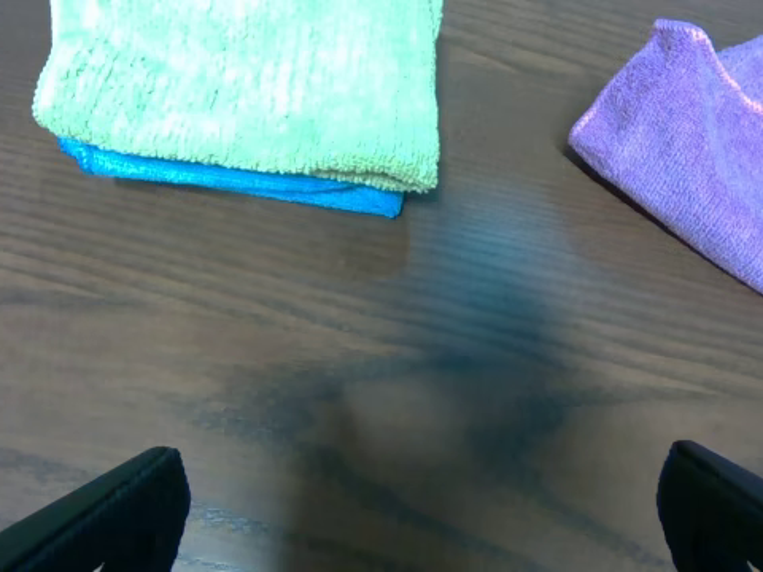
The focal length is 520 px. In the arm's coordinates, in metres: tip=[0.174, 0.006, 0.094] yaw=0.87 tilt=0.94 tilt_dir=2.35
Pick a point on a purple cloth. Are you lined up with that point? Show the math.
Purple cloth: at (754, 140)
Where the gripper would land if lowered vertically: (372, 511)
Error right in the picture ≈ 0.177 m
Error up in the picture ≈ 0.168 m
Picture right, in the arm's axes = (cos(yaw), sin(yaw)) = (cos(0.87), sin(0.87)) = (0.645, 0.764)
Picture up, in the arm's axes = (-sin(yaw), cos(yaw)) = (-0.764, 0.645)
Move = error right · picture right + error up · picture up = 0.177 · (0.645, 0.764) + 0.168 · (-0.764, 0.645) = (-0.014, 0.244) m
Target = tip + move = (0.174, 0.006) + (-0.014, 0.244) = (0.160, 0.250) m
Length of the move = √((-0.014)² + 0.244²) = 0.244 m
Lined up (within 0.02 m)? 0.244 ≥ 0.02, so no
